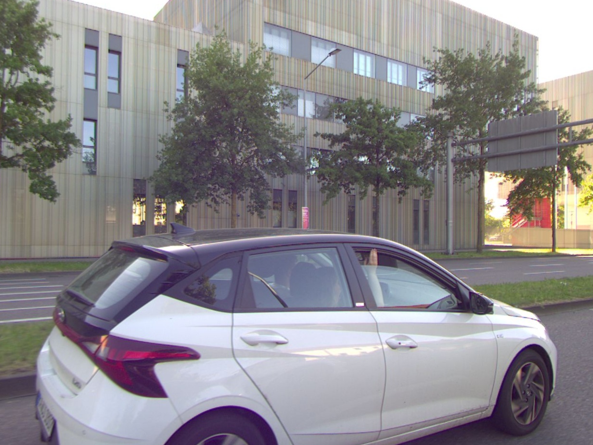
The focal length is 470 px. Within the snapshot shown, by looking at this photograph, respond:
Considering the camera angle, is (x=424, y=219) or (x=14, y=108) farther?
(x=424, y=219)

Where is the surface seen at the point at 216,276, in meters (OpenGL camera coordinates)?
(-0.41, -0.26, -2.35)

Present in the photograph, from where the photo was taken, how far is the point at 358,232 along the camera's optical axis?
37.4m

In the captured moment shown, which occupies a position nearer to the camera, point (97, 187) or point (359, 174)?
point (97, 187)

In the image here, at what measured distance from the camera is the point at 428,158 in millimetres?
36322

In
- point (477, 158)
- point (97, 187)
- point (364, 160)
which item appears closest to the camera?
point (97, 187)

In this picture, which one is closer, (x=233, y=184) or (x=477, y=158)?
(x=233, y=184)

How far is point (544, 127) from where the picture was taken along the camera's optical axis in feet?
93.0

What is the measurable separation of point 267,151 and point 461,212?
87.5ft

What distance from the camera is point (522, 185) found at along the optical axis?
134 ft

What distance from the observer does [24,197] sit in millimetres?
22955

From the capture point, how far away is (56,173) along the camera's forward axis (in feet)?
78.5

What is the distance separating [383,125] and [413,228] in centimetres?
1611

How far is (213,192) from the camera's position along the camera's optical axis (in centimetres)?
2499

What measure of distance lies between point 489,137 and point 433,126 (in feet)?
13.6

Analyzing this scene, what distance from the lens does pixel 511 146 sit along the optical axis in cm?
2960

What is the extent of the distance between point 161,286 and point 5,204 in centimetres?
2361

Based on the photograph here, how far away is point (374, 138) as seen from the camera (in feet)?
94.0

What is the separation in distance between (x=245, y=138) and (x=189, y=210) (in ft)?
32.7

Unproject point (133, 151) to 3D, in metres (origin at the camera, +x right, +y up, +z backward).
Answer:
(-9.46, 3.92, -26.46)

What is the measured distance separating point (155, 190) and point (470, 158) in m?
25.0

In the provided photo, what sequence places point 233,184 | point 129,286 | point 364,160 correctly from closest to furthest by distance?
point 129,286 < point 233,184 < point 364,160

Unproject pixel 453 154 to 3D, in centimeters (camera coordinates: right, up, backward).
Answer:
(1173, 495, -3724)
